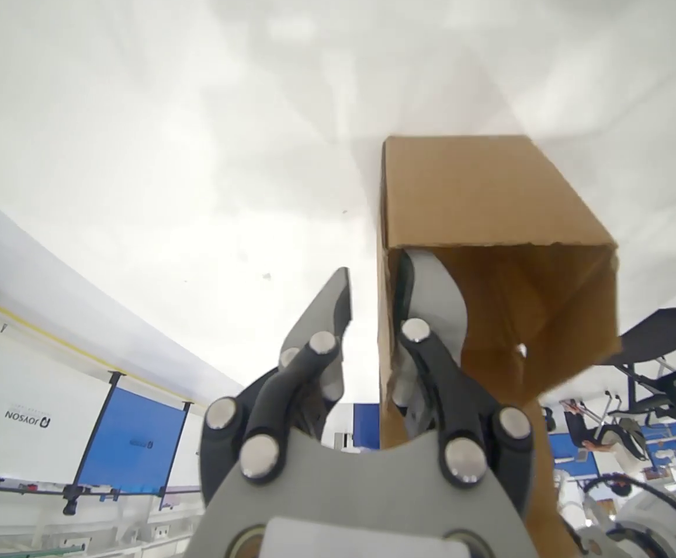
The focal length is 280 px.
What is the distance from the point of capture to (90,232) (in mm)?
218

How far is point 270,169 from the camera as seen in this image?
0.528 feet

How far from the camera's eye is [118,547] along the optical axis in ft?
11.23

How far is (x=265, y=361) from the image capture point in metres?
0.43

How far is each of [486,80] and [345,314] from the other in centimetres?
12.0

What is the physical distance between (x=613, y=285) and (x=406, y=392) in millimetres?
82

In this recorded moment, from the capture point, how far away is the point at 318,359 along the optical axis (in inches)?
3.25

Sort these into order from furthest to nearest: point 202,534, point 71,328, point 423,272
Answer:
1. point 71,328
2. point 423,272
3. point 202,534

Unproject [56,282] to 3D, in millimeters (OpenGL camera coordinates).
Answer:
(-1749, -25, -1724)

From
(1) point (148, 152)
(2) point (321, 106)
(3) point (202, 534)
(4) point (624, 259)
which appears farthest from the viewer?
(4) point (624, 259)

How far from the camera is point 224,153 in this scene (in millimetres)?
155

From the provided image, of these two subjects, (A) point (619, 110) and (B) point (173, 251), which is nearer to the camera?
(A) point (619, 110)

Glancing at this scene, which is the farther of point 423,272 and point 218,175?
point 218,175

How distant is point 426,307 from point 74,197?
24.0cm

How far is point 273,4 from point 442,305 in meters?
0.13

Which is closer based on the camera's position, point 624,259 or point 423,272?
point 423,272

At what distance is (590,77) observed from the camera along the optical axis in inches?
4.20

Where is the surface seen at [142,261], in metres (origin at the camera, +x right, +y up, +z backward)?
(-0.167, 0.015, -0.244)

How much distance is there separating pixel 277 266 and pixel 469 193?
0.550 ft

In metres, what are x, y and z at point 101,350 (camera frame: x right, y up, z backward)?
(-2.258, -0.692, -2.718)

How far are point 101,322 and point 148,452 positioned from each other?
2267mm

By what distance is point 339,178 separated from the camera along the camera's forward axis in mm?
162

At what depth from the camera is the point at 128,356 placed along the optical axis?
2.79m
